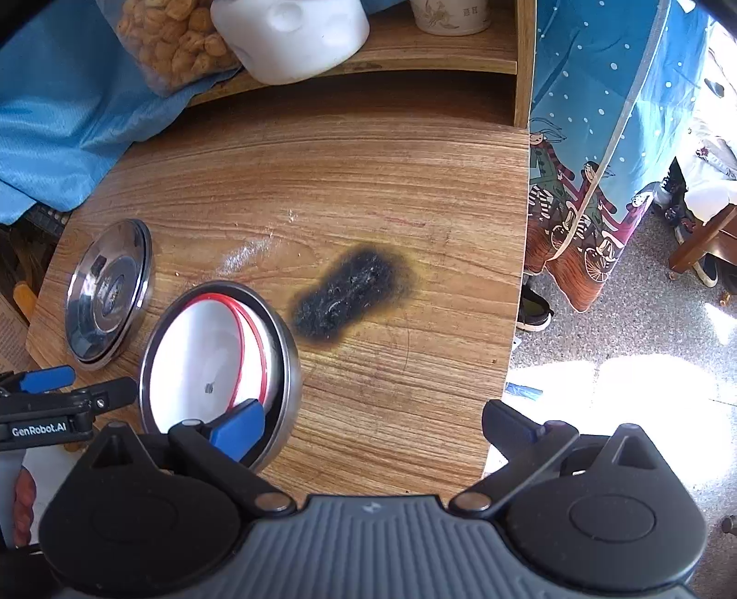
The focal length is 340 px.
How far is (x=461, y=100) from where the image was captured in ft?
0.859

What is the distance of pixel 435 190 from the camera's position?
0.238 meters

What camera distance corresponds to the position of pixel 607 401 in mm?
783

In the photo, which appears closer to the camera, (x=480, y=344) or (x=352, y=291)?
(x=480, y=344)

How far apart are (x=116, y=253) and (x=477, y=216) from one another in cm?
37.6

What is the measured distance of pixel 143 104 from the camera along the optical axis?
0.307 metres

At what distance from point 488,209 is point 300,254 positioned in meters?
0.143

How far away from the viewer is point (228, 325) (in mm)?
183

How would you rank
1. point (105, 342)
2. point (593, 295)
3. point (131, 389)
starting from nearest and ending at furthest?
point (131, 389), point (105, 342), point (593, 295)

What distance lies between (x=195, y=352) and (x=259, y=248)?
0.106 metres

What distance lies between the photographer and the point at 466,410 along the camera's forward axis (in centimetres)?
18.9

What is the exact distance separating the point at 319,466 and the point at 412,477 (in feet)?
0.195

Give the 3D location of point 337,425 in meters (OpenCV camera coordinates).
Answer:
(-0.022, 0.066, 0.206)

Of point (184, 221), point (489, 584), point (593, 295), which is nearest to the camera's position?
point (489, 584)

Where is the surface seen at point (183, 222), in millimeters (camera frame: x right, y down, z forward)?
(-197, -101, 306)

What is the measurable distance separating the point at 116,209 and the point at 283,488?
43.8cm

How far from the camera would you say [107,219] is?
367 mm

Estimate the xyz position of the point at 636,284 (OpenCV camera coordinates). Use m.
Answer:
(0.838, -0.110, 0.841)

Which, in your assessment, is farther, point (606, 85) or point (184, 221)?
point (184, 221)

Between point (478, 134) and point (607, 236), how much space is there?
12.30 inches

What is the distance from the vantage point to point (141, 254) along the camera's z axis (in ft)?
0.875

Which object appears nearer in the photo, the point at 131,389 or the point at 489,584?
the point at 489,584

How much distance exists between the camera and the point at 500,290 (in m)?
0.204
